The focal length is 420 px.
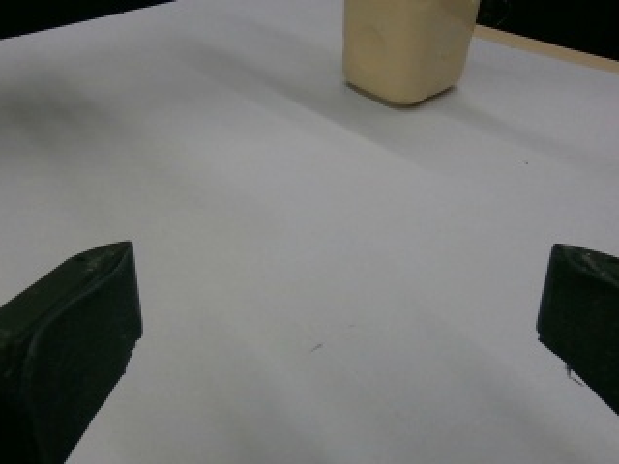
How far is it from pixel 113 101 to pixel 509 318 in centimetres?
34.2

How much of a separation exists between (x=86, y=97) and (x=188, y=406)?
12.24 inches

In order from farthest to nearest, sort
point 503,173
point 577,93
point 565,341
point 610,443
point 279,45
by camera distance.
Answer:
1. point 279,45
2. point 577,93
3. point 503,173
4. point 610,443
5. point 565,341

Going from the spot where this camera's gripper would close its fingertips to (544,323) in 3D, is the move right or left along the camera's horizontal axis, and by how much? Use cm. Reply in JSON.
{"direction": "right", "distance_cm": 4.3}

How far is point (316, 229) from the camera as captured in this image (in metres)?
0.235

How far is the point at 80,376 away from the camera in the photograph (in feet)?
0.221

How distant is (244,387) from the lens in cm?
16.8

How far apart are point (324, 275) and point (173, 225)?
0.094 m

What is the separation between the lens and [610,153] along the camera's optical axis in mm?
283

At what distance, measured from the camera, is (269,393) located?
0.546ft

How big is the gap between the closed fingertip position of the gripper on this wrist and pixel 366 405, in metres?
0.080

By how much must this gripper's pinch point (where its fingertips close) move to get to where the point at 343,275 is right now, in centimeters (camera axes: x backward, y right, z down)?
(-9.8, 1.0, 1.5)

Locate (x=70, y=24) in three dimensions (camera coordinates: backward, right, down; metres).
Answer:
(-0.546, -0.315, -0.275)

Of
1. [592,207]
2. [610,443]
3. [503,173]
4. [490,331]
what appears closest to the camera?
[610,443]

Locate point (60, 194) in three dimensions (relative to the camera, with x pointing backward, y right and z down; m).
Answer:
(-0.264, -0.158, -0.024)

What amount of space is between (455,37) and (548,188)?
13.6cm

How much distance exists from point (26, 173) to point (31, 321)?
10.86 inches

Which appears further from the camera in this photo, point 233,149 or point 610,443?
point 233,149

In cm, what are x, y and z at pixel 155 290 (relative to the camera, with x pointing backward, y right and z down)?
(-20.5, -7.6, 2.9)

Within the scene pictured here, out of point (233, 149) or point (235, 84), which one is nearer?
point (233, 149)

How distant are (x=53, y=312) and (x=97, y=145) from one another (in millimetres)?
281

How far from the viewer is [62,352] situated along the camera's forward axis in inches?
2.46

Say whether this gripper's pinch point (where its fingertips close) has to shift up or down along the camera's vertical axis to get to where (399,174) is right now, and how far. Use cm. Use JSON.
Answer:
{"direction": "up", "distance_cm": 4.3}

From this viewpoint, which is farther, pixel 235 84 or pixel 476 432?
pixel 235 84

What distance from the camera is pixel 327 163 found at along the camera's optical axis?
28.2cm

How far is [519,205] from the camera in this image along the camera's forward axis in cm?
24.6

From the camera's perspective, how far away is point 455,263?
21.4 centimetres
